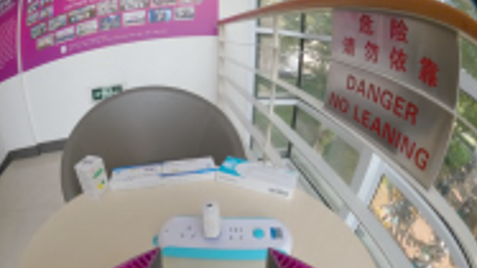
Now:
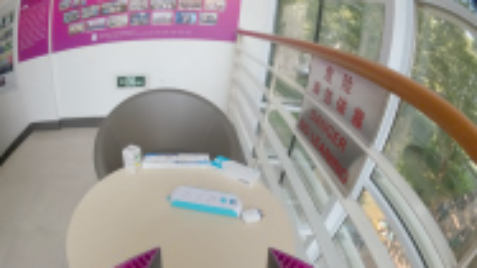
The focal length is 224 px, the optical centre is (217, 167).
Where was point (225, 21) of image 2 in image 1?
[204, 14]
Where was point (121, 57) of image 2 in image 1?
[93, 67]
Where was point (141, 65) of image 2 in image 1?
[116, 72]
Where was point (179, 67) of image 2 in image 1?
[158, 70]
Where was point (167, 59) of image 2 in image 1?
[143, 63]
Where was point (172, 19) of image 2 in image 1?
[145, 18]
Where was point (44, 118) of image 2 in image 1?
[22, 145]
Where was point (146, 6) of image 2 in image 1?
[116, 8]
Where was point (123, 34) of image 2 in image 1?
[94, 41]
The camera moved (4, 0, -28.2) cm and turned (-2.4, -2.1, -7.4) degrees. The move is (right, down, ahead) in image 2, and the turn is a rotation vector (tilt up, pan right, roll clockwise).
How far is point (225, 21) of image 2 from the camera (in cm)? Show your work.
Match in image 1: (204, 14)
Lens distortion: too large to triangulate
Depth by eye ≈ 195.2 cm
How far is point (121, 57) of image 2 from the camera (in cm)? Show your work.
Match in image 1: (93, 67)
Lens distortion: too large to triangulate
Depth by eye ≈ 207.1 cm
